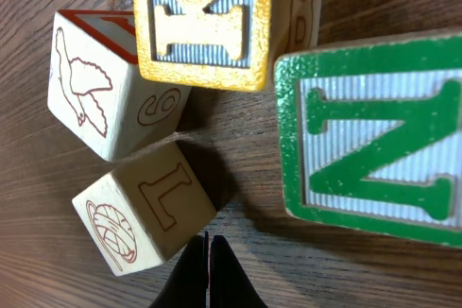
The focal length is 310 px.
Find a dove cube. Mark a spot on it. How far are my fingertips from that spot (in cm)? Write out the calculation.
Where the fingertips would meet: pixel (208, 250), depth: about 9.5 cm
Dove cube: pixel (120, 110), depth: about 7.5 cm
Ahead = object depth - fingertip depth = 7.5 - 9.5 = -2.0 cm
Right of the fingertips: about -2.1 cm
Down from the fingertips: about -4.2 cm
Distance = sqrt(ahead^2 + right^2 + down^2) = sqrt((-2.0)^2 + (-2.1)^2 + (-4.2)^2) = 5.1 cm
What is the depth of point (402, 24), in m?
0.063
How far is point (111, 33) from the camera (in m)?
0.077
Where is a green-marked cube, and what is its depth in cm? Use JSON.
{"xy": [395, 103], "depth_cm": 4.2}
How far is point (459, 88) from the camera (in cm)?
3.8
